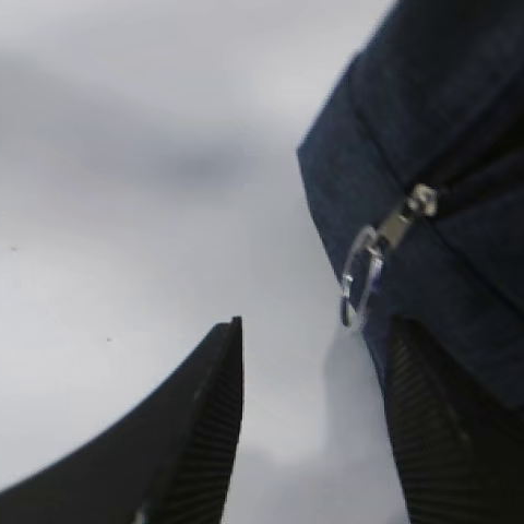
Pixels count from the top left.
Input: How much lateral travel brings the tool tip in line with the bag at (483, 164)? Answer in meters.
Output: Roughly 0.036 meters to the right.
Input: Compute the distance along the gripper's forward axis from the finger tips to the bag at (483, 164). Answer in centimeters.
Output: 0.9 centimeters.
